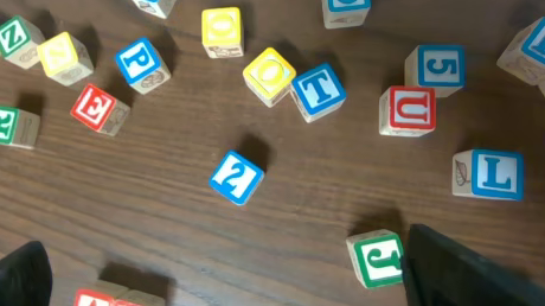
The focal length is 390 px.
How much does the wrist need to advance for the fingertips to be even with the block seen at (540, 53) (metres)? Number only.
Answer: 0.180
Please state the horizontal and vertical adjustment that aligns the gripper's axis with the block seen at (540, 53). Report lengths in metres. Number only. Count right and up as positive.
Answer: [0.214, 0.011]
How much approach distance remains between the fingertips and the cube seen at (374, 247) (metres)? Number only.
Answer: 0.125
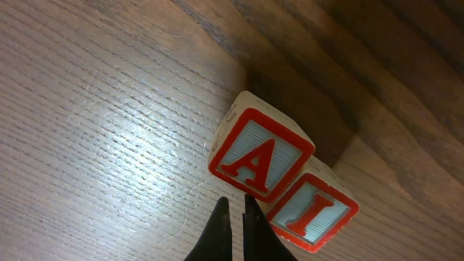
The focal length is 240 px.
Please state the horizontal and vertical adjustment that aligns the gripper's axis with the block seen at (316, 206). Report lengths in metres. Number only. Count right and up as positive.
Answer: [0.034, 0.006]
